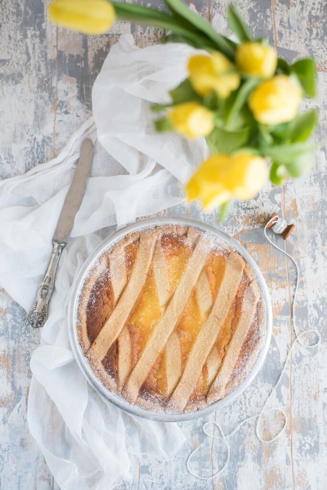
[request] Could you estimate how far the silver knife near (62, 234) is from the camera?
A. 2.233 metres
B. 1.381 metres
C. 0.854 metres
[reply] C
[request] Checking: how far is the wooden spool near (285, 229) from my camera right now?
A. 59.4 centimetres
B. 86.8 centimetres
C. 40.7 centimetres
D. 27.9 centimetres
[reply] B
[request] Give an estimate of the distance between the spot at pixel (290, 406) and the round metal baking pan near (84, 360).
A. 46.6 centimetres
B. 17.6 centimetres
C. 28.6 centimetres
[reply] C
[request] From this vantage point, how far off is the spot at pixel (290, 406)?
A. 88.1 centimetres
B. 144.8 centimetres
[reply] A
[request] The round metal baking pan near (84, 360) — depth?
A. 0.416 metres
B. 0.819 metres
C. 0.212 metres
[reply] B
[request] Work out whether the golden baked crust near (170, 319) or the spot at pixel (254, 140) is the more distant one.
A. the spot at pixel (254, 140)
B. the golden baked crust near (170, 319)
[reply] B
